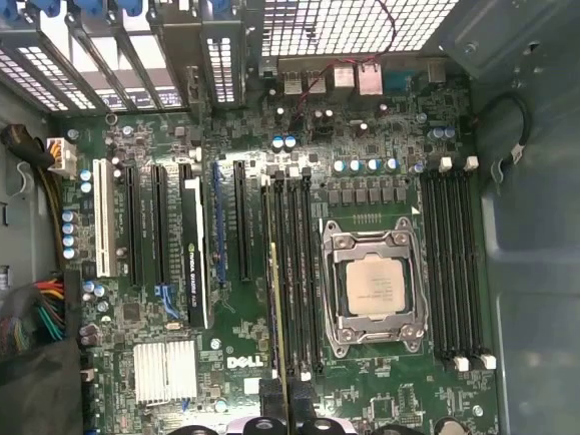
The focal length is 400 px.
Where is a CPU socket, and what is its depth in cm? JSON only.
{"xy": [375, 303], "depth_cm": 29.5}
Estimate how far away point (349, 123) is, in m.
0.309
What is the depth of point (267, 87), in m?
0.304
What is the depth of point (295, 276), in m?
0.298
